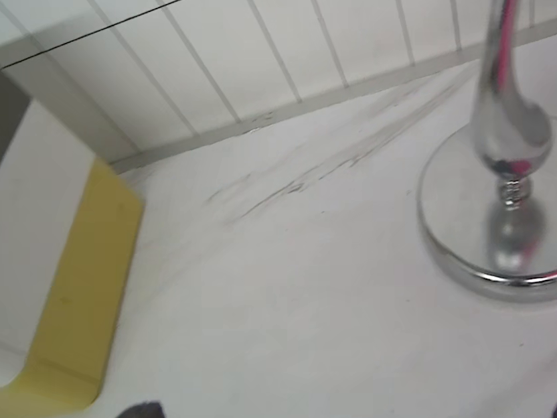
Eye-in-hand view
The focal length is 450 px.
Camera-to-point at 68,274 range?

39.4cm

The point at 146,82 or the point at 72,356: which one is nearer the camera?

the point at 72,356

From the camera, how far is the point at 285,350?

35.1cm

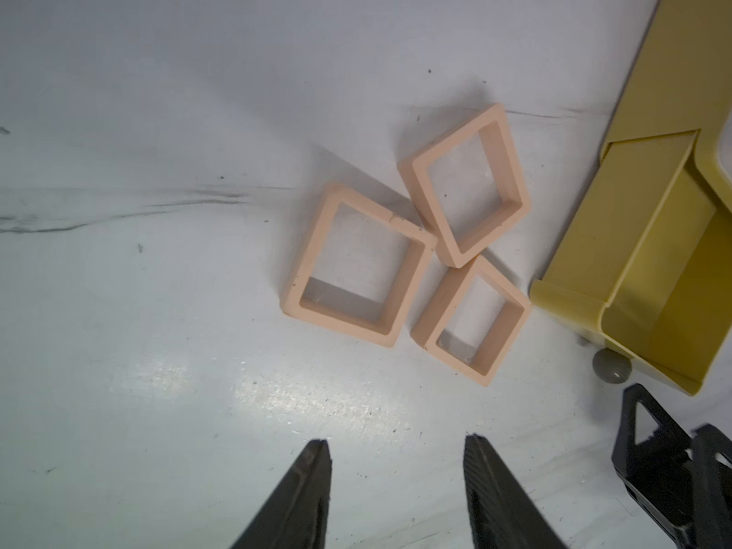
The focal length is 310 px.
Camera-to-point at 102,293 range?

14.7cm

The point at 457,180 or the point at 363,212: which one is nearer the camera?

the point at 363,212

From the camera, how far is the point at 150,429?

16.8cm

